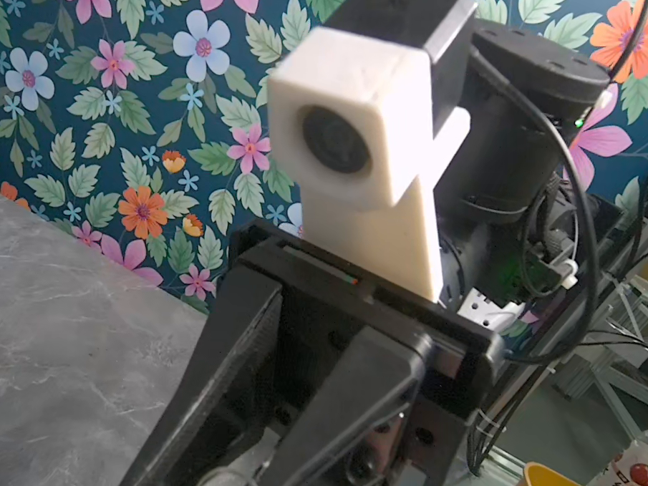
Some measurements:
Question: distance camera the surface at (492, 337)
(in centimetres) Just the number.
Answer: 16.4

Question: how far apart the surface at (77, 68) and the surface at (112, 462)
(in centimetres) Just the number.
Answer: 55.7

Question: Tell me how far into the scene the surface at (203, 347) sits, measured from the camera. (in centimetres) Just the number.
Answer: 15.0

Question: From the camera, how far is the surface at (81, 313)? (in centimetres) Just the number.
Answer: 61.1

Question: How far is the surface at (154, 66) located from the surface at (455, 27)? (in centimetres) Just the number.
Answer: 68.5

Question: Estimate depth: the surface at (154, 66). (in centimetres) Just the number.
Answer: 70.6

